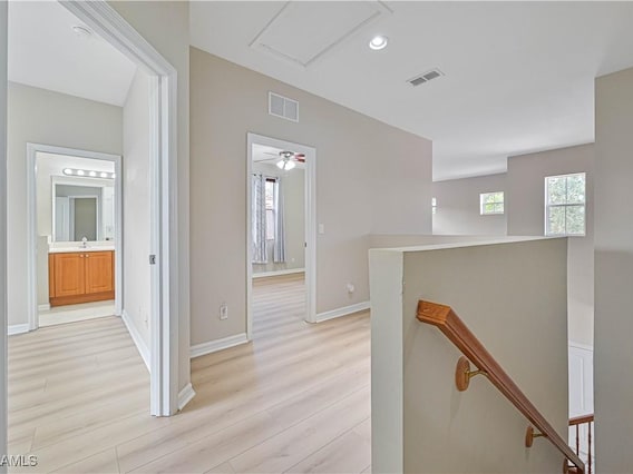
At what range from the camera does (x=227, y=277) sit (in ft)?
9.78

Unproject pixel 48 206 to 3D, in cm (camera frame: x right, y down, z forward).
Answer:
(-408, -47, 469)

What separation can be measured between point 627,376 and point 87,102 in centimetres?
673

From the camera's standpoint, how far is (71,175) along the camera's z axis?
15.7 feet

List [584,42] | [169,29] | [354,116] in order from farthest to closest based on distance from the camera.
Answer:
[354,116], [584,42], [169,29]

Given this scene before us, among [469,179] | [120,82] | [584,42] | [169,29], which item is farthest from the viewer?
[469,179]

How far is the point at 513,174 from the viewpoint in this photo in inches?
270

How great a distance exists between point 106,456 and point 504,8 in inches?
146

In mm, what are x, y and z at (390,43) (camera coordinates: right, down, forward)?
(648, -1689, 2689)

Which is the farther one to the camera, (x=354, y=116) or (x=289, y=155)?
(x=289, y=155)

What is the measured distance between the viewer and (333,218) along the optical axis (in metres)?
3.95

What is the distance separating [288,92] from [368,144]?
148cm

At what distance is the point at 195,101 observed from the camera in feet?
8.92

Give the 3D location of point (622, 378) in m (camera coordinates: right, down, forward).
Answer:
(3.18, 1.47, 3.19)

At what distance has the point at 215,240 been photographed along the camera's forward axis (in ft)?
9.43

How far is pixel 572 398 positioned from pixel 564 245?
17.2ft

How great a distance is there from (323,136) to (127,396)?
10.5 ft

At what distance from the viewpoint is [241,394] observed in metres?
2.10

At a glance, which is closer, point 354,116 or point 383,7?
point 383,7

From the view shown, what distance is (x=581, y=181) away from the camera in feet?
19.2

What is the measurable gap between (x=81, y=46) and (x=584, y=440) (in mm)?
8247

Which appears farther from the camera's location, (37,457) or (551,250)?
(551,250)

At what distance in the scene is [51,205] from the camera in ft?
15.5
